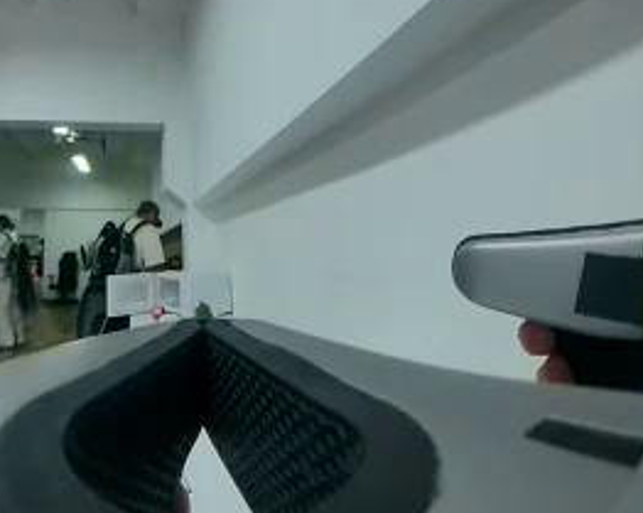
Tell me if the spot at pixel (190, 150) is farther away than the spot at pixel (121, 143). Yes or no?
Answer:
no
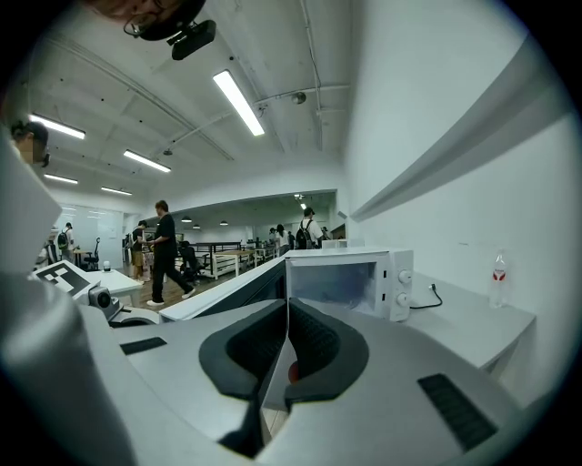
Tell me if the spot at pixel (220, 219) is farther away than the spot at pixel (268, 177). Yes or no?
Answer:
yes
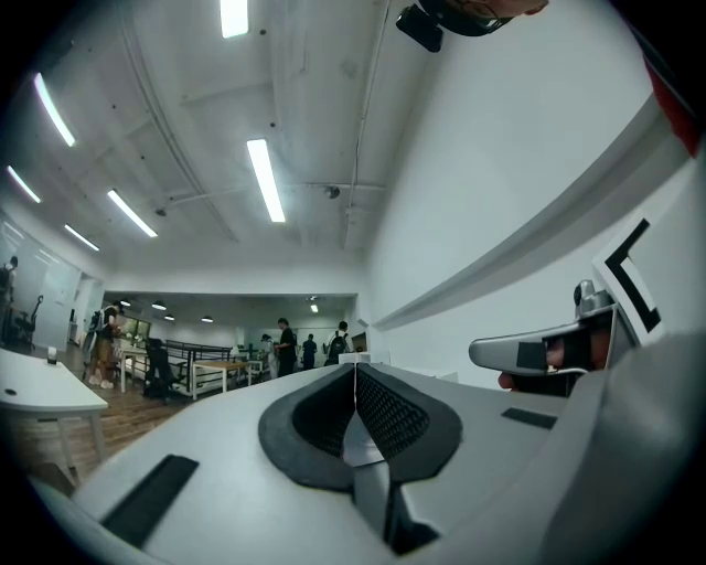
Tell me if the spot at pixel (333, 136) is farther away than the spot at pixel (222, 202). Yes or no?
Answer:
no
